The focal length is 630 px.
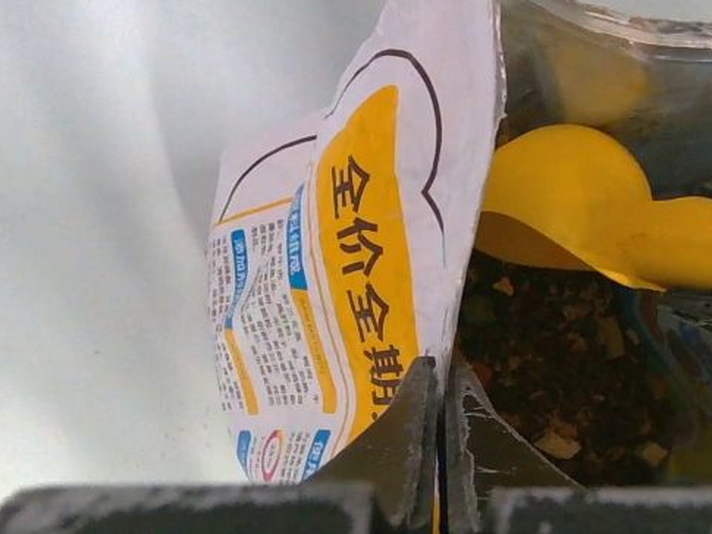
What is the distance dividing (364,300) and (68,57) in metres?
0.329

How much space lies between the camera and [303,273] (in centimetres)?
20.4

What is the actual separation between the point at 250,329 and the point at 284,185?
0.054m

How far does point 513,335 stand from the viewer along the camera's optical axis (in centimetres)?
28.9

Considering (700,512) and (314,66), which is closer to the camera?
(700,512)

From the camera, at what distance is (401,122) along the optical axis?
16.0 cm

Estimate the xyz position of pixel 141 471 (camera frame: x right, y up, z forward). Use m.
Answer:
(-0.128, -0.125, 0.399)

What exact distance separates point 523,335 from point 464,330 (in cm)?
2.8

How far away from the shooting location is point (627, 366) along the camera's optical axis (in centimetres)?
28.3

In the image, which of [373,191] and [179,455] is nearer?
[373,191]

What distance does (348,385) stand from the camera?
180 mm

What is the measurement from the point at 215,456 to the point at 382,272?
0.921 feet

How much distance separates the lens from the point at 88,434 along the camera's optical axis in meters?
0.400

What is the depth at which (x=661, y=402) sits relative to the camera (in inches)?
10.92

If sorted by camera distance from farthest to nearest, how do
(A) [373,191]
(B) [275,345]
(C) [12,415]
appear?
(C) [12,415] > (B) [275,345] > (A) [373,191]

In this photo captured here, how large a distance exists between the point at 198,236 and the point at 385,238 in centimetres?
26.9

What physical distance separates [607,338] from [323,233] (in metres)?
0.165

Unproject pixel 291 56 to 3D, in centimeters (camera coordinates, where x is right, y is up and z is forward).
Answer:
(-4.0, 13.6, 42.4)

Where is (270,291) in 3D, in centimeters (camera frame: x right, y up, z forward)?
(-2.9, -0.9, 22.5)

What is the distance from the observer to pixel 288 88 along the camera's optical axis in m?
0.423

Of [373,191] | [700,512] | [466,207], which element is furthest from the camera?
[373,191]

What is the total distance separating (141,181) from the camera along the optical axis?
16.26 inches
